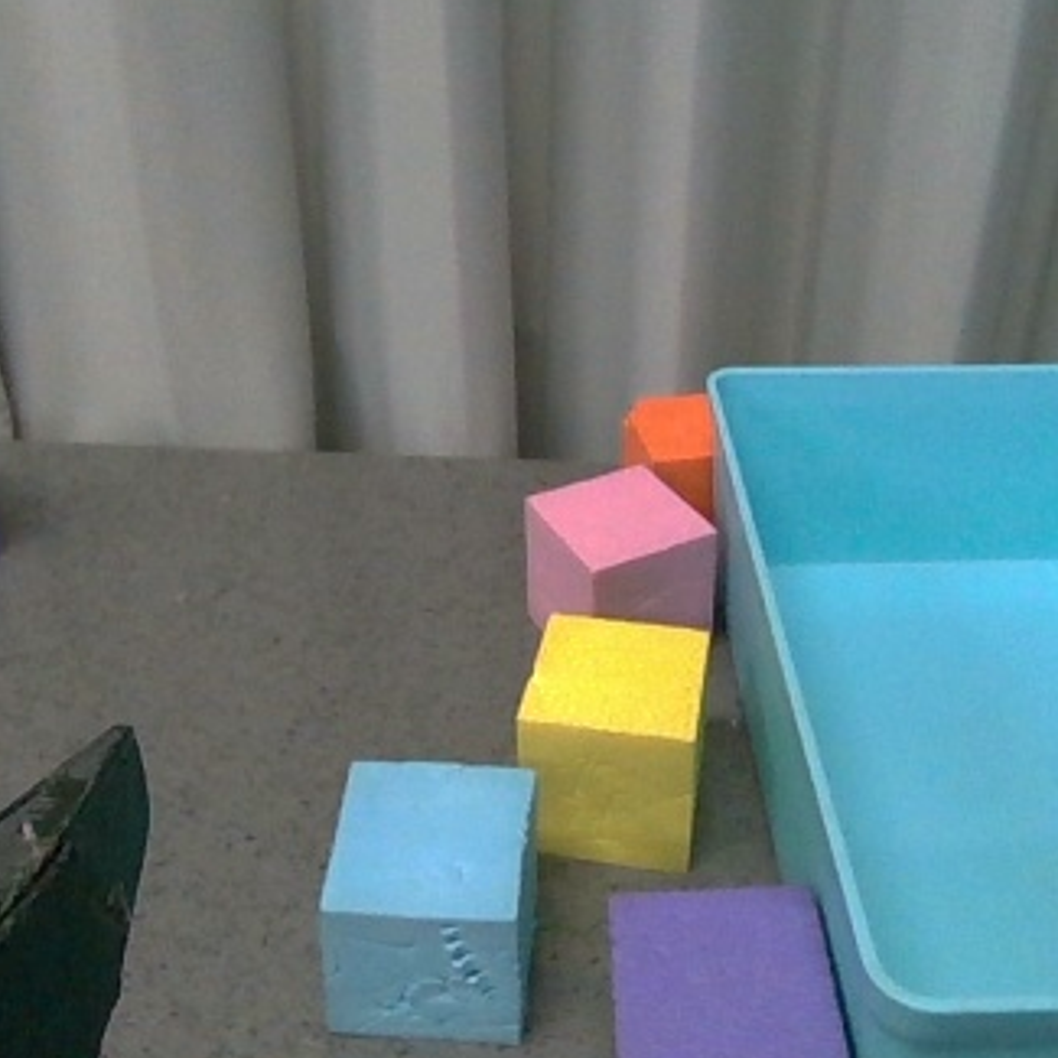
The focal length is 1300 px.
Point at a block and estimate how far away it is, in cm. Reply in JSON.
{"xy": [431, 870], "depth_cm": 38.4}
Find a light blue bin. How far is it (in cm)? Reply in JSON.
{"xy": [1017, 587], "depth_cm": 60.2}
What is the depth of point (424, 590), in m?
0.602
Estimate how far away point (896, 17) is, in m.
0.624
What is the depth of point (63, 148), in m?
0.637
